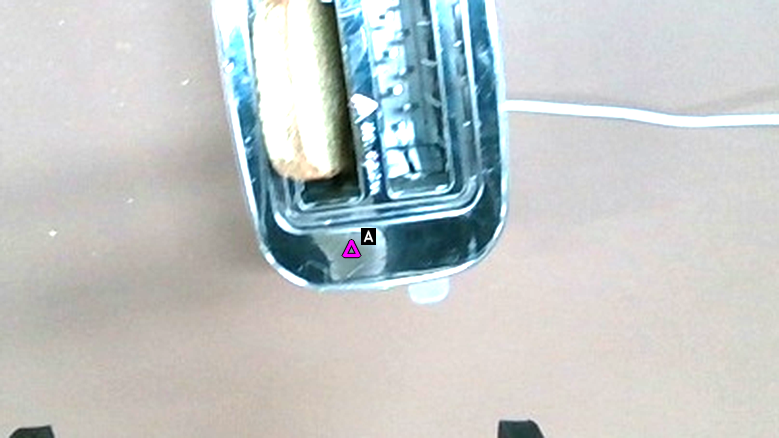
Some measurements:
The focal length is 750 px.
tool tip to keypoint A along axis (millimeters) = 272
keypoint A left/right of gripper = right
